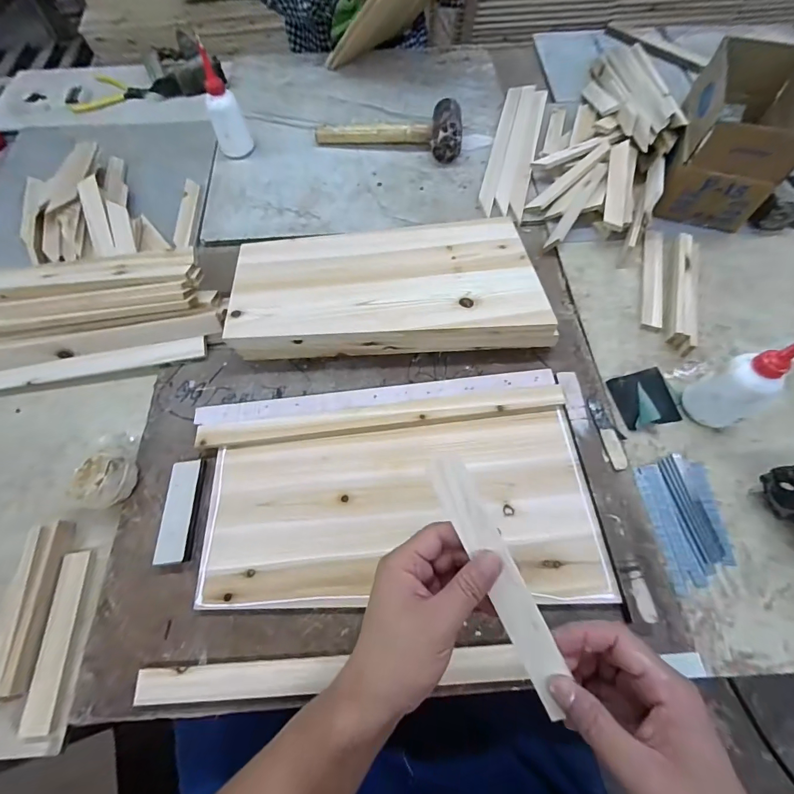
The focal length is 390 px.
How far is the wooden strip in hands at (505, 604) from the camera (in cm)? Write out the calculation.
Endpoints: (434, 462), (564, 717)
Physical size ~ 21.2 cm
Apparent size = sqrt((564 - 434)**2 + (717 - 462)**2) = 286 px
Distance = focal length * physical size / apparent size = 390 * 21.2 / 286 = 28.9 cm
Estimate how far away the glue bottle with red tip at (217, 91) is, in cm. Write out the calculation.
Endpoints: (196, 35), (244, 157)
Physical size ~ 23.2 cm
Apparent size = sqrt((244 - 196)**2 + (157 - 35)**2) = 131 px
Distance = focal length * physical size / apparent size = 390 * 23.2 / 131 = 69.1 cm
